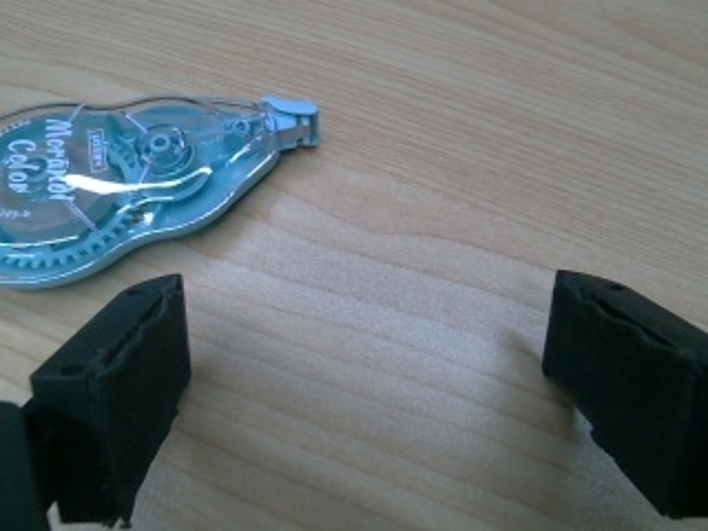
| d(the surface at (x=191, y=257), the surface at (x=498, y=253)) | 0.076m |
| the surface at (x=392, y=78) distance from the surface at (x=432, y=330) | 0.083m |
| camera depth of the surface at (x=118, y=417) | 0.061m |
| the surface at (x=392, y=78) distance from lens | 0.150m |
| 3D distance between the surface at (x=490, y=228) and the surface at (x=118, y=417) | 0.095m |
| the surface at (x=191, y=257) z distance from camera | 0.116m |
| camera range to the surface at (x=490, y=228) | 0.124m |
